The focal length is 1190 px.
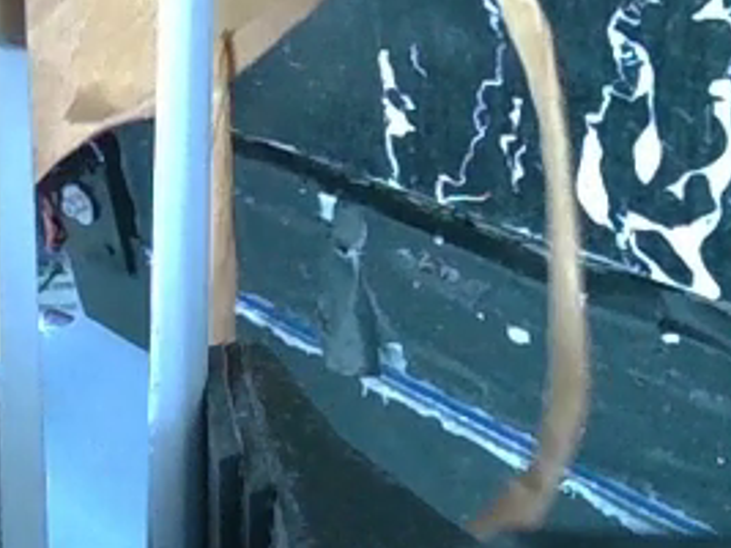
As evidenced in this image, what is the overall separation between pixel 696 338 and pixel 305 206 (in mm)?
139

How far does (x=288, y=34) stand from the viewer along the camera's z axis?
360 mm

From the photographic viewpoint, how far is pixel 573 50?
0.294m

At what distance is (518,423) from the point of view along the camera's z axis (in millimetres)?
380

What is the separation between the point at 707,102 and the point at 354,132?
0.380 ft

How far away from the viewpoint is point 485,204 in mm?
339

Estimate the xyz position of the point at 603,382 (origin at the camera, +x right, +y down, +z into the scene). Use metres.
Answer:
(0.064, 0.030, 0.347)

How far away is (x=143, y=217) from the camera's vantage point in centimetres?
48.0

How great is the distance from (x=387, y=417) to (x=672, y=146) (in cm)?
16.5

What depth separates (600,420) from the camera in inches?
14.01

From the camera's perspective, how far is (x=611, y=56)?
28.8 cm

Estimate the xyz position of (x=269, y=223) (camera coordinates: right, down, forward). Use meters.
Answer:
(-0.035, -0.018, 0.420)

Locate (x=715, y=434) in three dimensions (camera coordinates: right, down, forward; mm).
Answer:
(89, 41, 329)

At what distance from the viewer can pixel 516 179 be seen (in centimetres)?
32.7

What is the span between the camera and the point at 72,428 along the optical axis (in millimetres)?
641

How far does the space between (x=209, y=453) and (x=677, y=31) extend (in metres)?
0.185

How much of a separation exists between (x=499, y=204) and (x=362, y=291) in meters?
0.080
